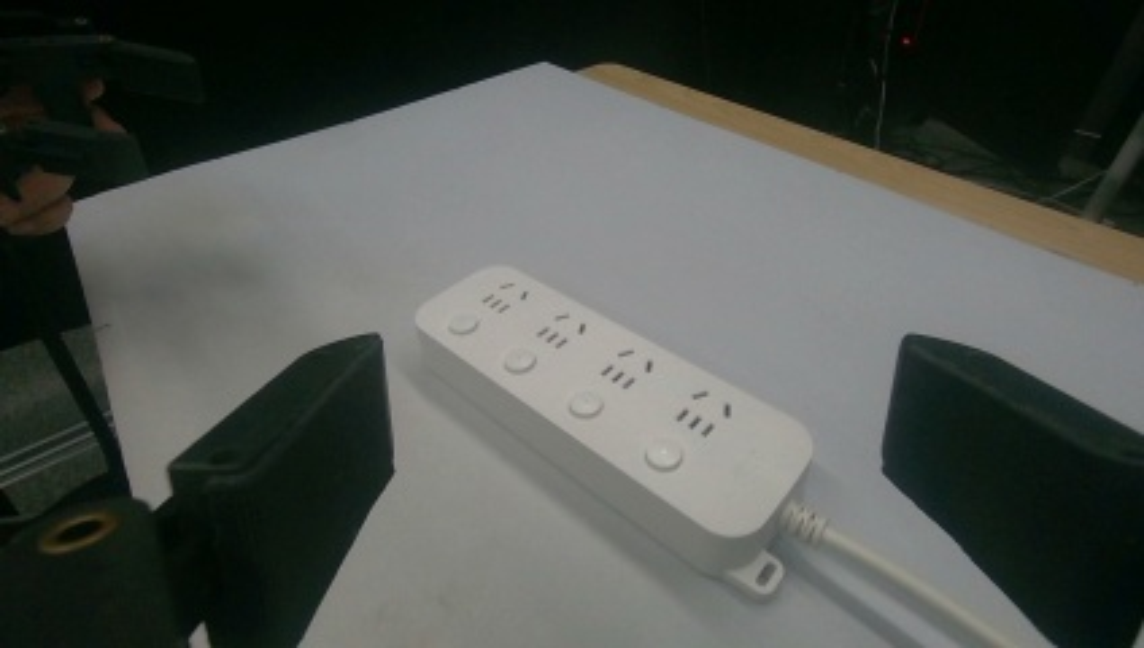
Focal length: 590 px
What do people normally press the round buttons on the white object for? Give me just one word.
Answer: Switching
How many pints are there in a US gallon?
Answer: There are 8 pints in a US gallon.
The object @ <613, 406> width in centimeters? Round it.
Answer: approx. 7 cm
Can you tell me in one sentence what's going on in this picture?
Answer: A white power strip with four outlets and four round buttons lies on a pale tabletop between two dark gripper jaws, with part of a person's hand visible at the left edge.
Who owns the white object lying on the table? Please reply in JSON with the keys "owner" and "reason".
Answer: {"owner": null, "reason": "The photo doesn't show who it belongs to, so I can't tell."}
